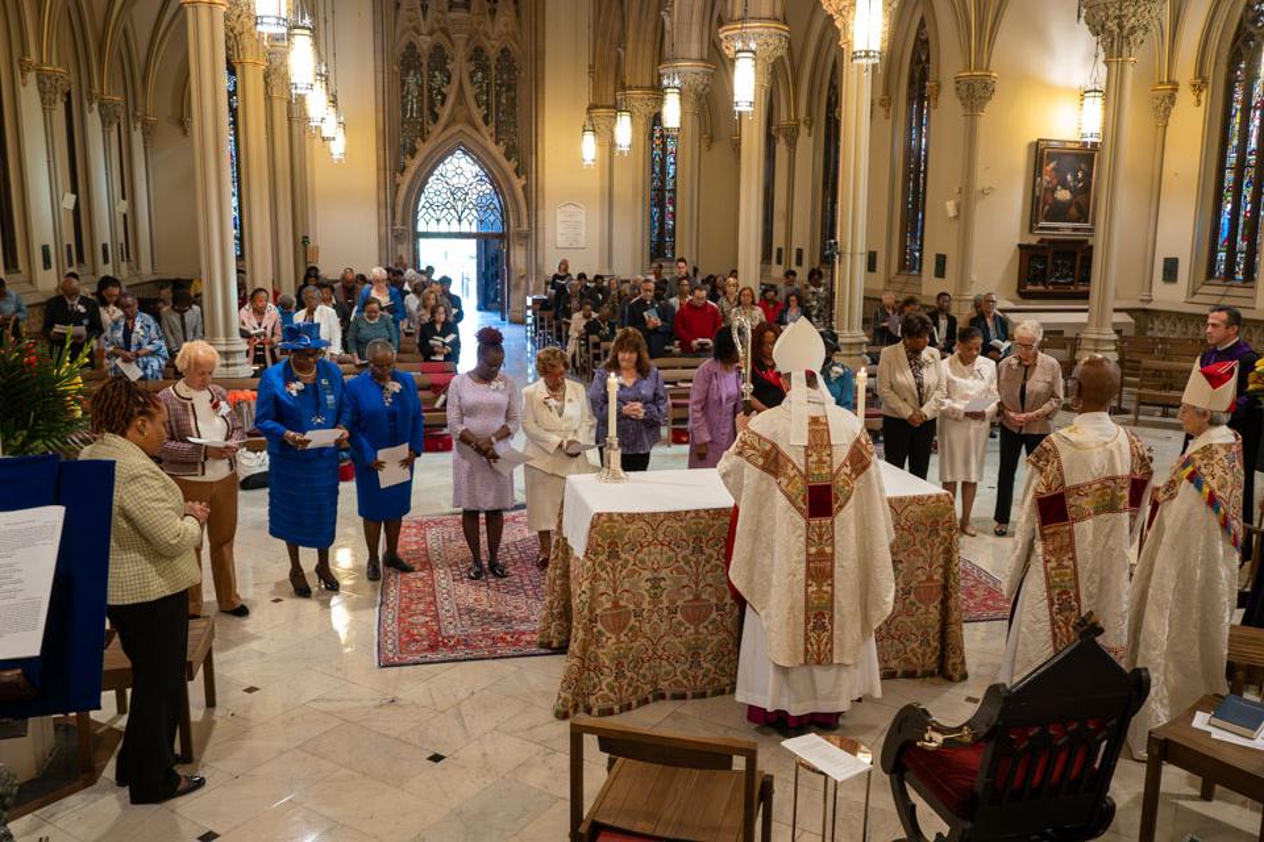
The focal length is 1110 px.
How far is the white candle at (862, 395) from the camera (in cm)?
585.7
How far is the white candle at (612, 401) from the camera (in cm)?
575.8
